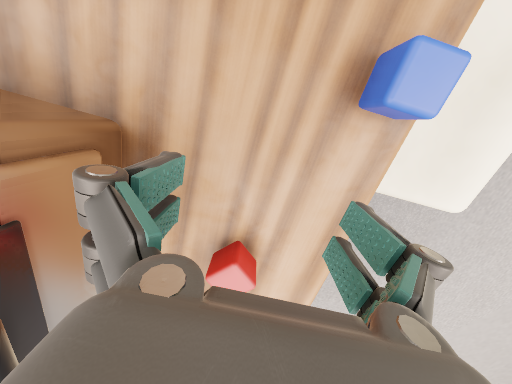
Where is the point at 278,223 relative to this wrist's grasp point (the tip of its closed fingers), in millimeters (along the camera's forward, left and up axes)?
(111, -26, -28)

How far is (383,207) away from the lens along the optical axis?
3.433 ft

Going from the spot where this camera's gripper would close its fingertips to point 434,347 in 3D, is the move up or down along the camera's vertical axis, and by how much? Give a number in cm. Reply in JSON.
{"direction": "down", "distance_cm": 1.9}

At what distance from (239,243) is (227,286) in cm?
5.2

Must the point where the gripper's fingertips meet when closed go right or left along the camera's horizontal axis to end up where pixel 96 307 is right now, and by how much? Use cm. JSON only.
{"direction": "left", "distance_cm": 2.8}

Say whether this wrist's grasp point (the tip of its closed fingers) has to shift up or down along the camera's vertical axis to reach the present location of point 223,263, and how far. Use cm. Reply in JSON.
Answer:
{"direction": "down", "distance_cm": 7.2}

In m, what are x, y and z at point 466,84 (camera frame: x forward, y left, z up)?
(0.390, -0.453, 0.231)

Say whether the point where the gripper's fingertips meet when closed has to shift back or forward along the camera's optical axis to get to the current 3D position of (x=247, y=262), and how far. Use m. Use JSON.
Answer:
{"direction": "forward", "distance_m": 0.103}

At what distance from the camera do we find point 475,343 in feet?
4.939

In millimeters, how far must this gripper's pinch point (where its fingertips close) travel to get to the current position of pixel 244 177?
94

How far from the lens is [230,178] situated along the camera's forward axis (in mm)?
217

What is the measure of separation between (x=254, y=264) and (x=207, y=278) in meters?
0.064

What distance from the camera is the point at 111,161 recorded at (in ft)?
0.613

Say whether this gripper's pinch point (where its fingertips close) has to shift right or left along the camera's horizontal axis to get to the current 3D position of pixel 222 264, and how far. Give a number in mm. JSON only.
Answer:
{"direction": "left", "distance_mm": 44}

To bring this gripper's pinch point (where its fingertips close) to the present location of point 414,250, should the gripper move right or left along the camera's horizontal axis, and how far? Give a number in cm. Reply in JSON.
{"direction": "right", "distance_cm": 6.5}

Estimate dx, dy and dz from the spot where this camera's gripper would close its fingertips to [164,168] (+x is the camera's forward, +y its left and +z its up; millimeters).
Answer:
(-38, 49, 25)

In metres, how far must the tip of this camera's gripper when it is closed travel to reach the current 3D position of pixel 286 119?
0.113

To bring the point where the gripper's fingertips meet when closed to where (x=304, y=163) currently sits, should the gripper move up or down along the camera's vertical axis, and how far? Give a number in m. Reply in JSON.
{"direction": "up", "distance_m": 0.046}

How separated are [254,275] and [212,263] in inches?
2.19

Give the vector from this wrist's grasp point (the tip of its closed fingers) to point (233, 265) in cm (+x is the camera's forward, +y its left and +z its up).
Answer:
(7.9, 3.0, -7.1)
